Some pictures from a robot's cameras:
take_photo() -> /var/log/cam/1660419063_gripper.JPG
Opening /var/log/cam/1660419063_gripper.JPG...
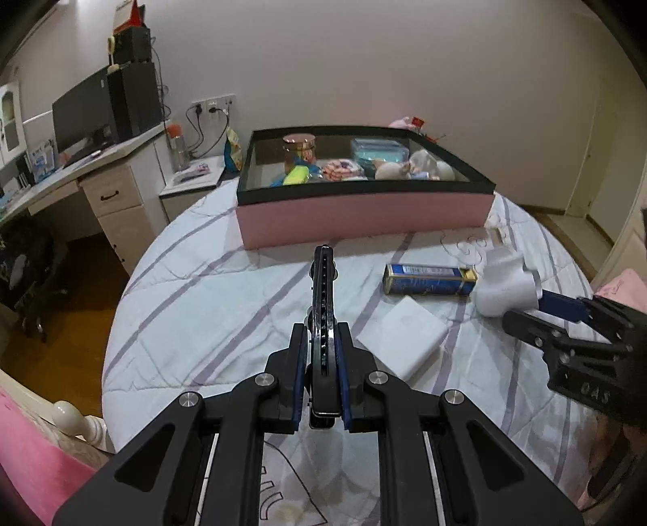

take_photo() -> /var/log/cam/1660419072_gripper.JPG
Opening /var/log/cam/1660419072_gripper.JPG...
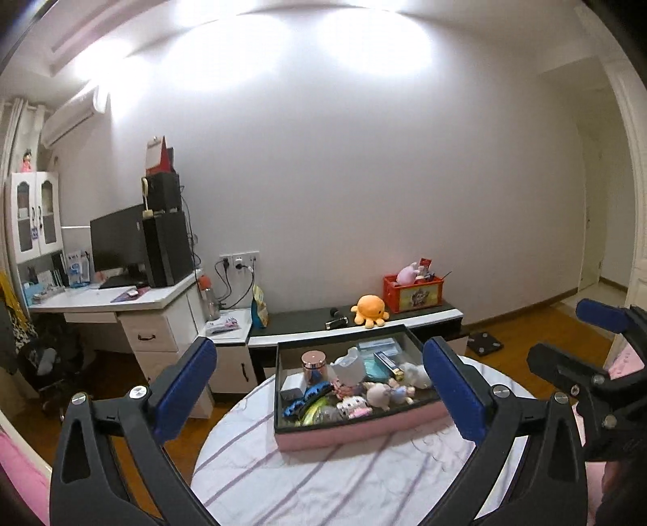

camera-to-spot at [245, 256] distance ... 1396 mm
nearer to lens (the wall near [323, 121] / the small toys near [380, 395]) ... the small toys
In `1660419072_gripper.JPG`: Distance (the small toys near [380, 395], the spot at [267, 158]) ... 1296 mm
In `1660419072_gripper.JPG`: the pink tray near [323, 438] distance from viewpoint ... 281 mm
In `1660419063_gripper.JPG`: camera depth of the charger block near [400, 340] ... 131 mm
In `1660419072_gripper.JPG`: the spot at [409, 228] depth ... 1436 mm
